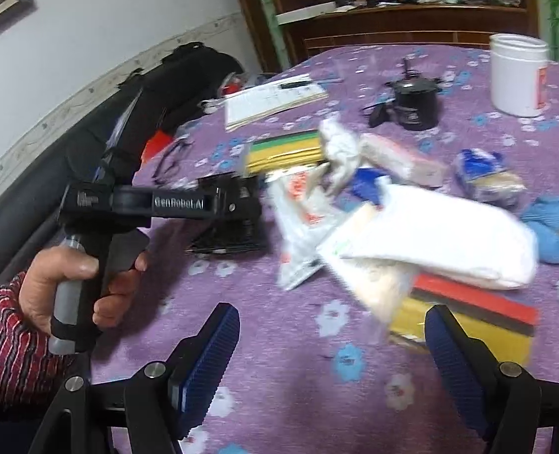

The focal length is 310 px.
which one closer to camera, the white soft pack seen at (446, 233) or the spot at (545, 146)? The white soft pack seen at (446, 233) is closer to the camera.
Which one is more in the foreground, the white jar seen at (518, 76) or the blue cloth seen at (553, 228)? The blue cloth sits closer.
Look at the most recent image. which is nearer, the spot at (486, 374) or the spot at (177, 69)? The spot at (486, 374), I think.
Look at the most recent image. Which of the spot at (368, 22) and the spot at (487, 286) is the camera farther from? It would be the spot at (368, 22).
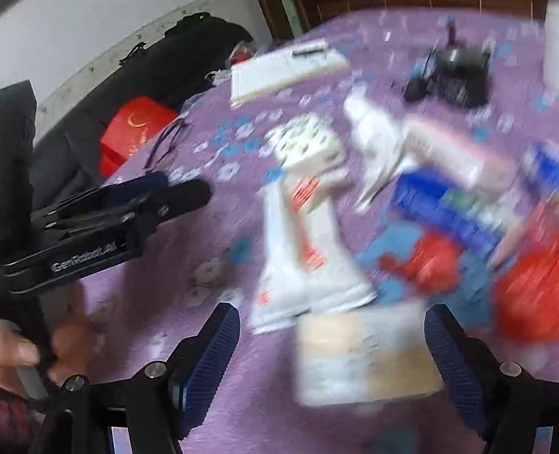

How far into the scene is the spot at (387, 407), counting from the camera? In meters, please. The camera is 0.123 m from the spot at (387, 407).
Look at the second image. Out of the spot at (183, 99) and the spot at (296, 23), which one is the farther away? The spot at (296, 23) lies farther out.
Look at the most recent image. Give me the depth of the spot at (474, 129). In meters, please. Depth: 0.225 m.
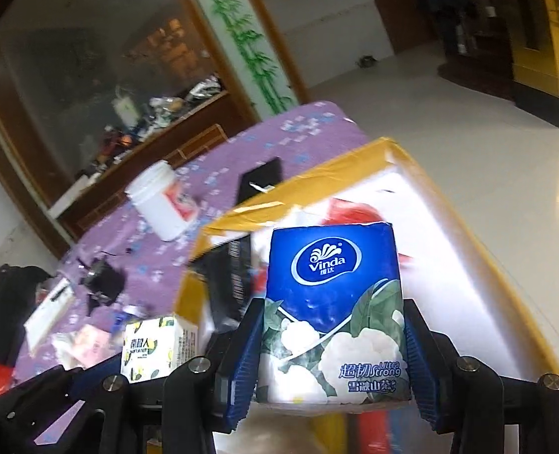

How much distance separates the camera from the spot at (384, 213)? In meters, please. Estimated at 0.262 m.
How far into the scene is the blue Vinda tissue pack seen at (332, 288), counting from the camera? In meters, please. About 0.110 m.
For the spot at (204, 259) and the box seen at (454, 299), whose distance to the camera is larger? The spot at (204, 259), by depth.
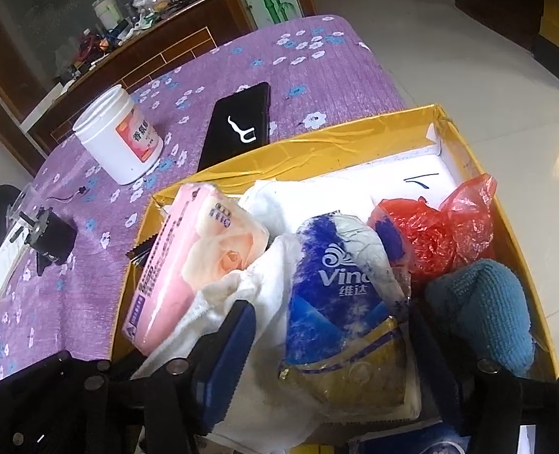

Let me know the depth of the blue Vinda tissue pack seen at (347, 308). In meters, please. Looks like 0.111 m.
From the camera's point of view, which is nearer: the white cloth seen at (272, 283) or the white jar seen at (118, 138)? The white cloth, I think.
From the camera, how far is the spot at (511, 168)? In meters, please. I'd say 0.965 m.
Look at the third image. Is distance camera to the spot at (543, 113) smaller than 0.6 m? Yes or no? no
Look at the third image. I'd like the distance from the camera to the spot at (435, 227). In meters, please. The depth is 0.216 m.
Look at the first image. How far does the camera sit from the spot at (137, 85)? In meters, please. Looks like 1.244 m.
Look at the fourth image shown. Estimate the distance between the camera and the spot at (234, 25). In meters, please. Depth: 0.976 m.
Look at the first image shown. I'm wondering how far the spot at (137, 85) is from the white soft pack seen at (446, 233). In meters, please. 1.511 m or so.
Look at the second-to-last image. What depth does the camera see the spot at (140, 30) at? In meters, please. Its depth is about 1.117 m.
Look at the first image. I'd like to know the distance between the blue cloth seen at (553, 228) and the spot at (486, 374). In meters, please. About 0.157 m.
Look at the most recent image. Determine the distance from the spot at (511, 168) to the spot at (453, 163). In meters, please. Just about 1.165 m.
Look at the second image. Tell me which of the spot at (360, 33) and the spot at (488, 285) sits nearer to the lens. The spot at (488, 285) is in front.
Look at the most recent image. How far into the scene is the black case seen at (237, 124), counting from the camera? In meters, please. Maybe 0.322 m.
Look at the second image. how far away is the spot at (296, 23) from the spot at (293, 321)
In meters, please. Close to 1.822 m.
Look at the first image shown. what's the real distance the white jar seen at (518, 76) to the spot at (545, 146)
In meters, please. I get 0.103 m.
